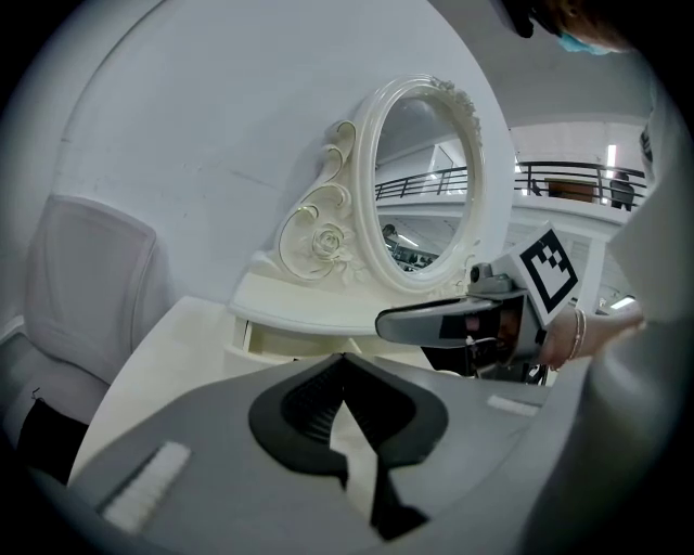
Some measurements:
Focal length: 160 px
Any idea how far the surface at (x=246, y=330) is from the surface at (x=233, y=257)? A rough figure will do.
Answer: Close to 0.18 metres.
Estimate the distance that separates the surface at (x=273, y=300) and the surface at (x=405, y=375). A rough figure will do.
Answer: approx 0.19 metres
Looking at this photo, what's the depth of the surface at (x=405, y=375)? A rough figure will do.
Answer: Roughly 0.07 metres from the viewpoint.
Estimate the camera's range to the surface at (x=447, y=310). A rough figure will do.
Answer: I'd estimate 0.13 metres.
